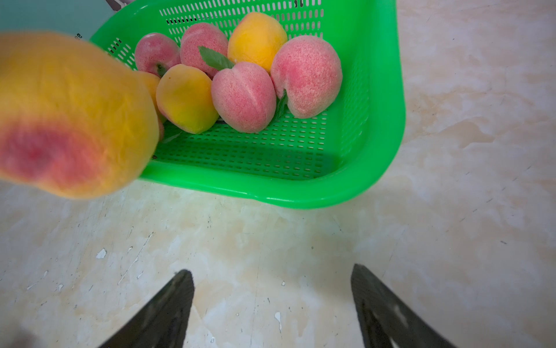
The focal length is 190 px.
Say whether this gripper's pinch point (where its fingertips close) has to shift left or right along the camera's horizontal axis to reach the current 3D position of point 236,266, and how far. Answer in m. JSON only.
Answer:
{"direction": "left", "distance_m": 0.037}

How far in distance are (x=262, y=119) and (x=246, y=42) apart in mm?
90

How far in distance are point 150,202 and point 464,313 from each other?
32.8cm

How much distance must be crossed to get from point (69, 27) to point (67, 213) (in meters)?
0.343

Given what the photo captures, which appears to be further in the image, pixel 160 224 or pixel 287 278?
pixel 160 224

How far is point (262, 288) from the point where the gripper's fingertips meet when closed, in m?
0.106

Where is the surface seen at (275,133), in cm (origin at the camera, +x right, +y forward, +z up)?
(0.4, 25.1, 4.3)

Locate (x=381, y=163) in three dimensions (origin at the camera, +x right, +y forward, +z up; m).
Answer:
(0.066, 0.117, 0.003)

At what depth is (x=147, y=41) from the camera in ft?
0.894

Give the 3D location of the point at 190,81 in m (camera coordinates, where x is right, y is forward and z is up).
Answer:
(-0.093, 0.223, 0.093)

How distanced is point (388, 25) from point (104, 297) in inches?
14.76

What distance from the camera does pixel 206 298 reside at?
0.192m

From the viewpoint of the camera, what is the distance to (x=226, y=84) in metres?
0.204

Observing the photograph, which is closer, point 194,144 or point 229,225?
point 229,225

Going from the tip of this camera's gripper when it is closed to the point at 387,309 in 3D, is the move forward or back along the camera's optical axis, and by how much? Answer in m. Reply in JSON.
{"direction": "back", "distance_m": 0.027}

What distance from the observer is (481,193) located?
0.175 metres

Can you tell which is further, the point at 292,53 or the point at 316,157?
the point at 316,157

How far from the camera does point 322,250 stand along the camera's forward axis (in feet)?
0.610

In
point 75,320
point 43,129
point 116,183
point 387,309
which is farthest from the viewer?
point 75,320

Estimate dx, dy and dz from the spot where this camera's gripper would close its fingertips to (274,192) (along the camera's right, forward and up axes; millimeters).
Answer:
(1, 30, 36)

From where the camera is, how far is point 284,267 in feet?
0.616

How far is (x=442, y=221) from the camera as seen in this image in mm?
173

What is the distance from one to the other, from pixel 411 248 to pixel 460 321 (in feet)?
0.170

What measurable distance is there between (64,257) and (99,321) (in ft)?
0.344

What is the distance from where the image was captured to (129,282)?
217 millimetres

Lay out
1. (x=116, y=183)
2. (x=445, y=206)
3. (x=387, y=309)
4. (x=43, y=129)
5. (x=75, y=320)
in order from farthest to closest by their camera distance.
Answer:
(x=75, y=320), (x=445, y=206), (x=116, y=183), (x=43, y=129), (x=387, y=309)

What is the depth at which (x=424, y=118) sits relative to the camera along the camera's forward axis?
0.216 metres
